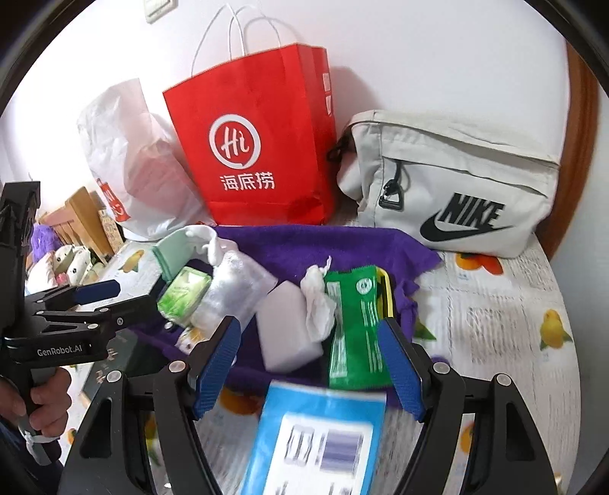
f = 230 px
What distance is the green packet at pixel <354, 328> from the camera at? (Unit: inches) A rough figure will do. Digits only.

8

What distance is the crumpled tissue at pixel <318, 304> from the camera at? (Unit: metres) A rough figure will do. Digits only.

0.21

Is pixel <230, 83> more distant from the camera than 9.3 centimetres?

Yes

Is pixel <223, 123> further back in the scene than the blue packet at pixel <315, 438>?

Yes

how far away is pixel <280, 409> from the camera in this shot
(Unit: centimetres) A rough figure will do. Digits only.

14

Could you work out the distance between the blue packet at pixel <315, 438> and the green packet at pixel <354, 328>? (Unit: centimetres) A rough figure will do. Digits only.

10

